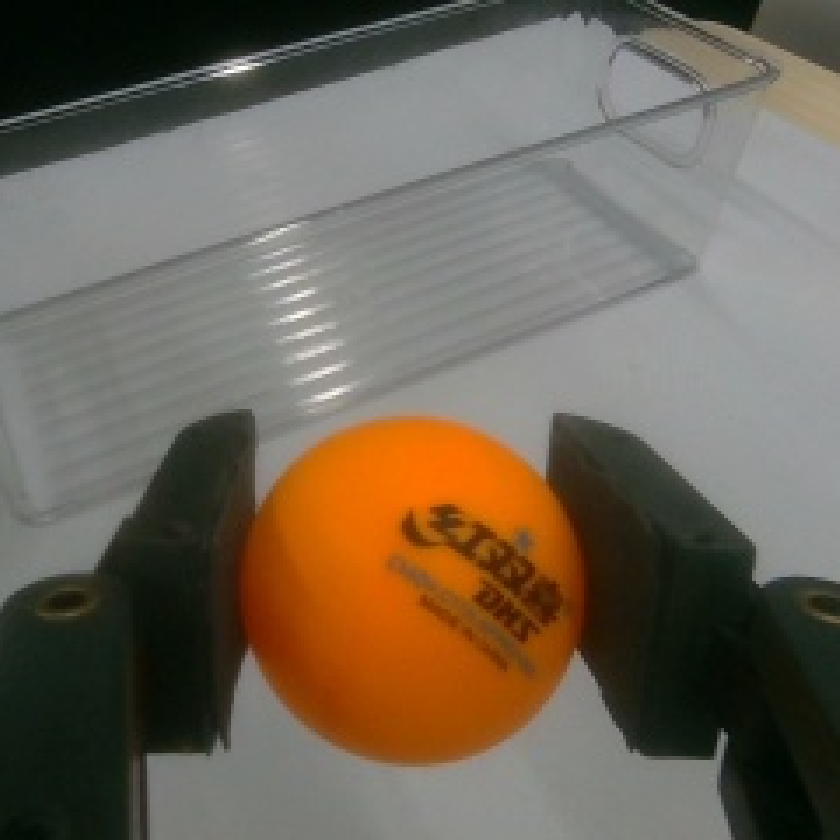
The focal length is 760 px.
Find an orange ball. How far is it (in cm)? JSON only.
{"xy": [411, 568], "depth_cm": 6.7}
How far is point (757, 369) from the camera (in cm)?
24.5
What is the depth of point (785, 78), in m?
0.411
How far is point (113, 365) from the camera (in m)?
0.199
